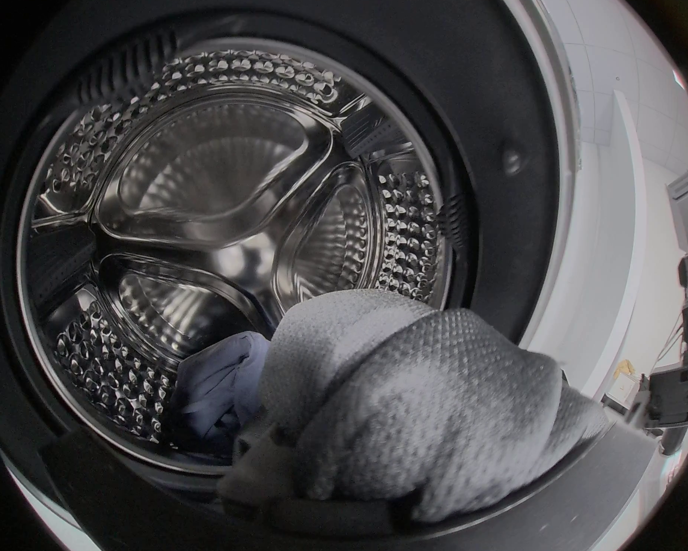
What distance separates the spot at (x=221, y=434) from the camera? Give it in millimeters. Leave out the unit.
Answer: 182
What distance separates the blue cloth at (x=217, y=383) from the camera? Give it in millimeters. Leave out the unit.
Answer: 202
I want to know how far the spot at (x=295, y=176) is from the camera. Give it in millimeters. Leave out the unit.
Answer: 268
What's the distance from my viewpoint to the spot at (x=243, y=169)? Give it in millimeters. Leave out the unit.
Answer: 228
Determine whether the spot at (x=274, y=183) is positioned at a distance of less than 500 mm from the camera.
Answer: yep
Compute the depth of the spot at (x=217, y=424) in camera coordinates. Give it in millimeters. Leave out the unit.
Answer: 189
Need depth of the spot at (x=289, y=228) from the camera. Give it in millimeters. Leave out the unit.
Answer: 281
